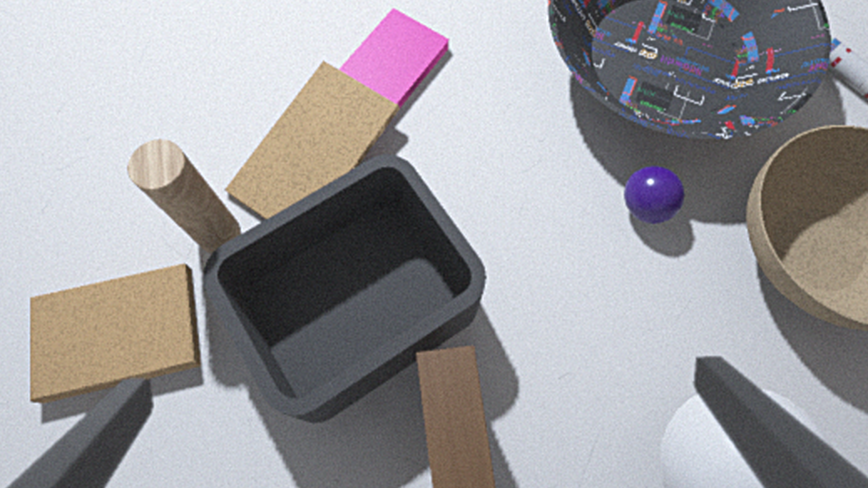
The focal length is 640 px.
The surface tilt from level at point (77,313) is 0°.
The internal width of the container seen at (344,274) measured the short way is 7.0 cm.
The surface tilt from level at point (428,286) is 0°.
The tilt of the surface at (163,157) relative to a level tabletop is 0°.
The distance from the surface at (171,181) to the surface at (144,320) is 8.8 cm.
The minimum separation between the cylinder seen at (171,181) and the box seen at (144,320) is 1.1 cm.
